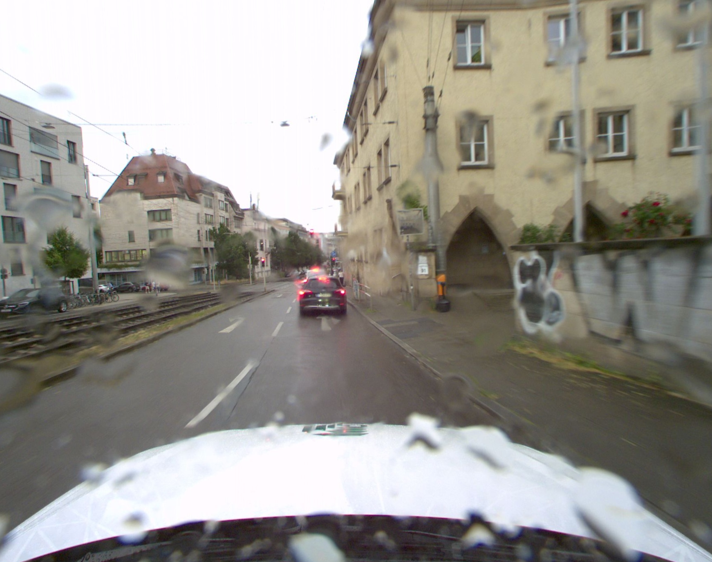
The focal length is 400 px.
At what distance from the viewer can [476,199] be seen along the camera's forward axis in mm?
16146

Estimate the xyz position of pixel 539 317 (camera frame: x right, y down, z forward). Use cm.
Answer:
(302, 59, 682)

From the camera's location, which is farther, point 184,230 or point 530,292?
point 184,230

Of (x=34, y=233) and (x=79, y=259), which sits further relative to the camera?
(x=34, y=233)

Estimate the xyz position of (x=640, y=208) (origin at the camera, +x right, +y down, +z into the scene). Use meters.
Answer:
(10.84, -2.74, 15.98)

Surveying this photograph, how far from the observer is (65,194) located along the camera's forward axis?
3889cm

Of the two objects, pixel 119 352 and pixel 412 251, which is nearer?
pixel 119 352

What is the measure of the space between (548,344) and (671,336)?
7.39 feet

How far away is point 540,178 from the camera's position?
1630 centimetres

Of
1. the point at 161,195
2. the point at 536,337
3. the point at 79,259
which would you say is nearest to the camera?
the point at 536,337

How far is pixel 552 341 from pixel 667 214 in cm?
1192

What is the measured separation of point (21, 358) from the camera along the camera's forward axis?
7.40 m

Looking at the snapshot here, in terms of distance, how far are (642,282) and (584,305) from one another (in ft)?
3.51

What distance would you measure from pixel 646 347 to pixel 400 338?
17.0 ft

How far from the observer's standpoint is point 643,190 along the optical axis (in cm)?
1609

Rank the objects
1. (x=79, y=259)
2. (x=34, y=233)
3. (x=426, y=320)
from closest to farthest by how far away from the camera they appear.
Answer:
1. (x=426, y=320)
2. (x=79, y=259)
3. (x=34, y=233)

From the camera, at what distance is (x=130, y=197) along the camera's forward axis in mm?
64382

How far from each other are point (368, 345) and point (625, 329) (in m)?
4.91

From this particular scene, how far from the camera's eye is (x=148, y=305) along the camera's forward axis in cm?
2409

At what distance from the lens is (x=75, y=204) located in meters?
40.6

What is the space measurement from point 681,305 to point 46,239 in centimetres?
4677

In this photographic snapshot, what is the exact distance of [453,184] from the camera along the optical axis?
16.0m

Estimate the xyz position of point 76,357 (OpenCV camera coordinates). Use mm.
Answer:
(-5460, 1466, 7383)
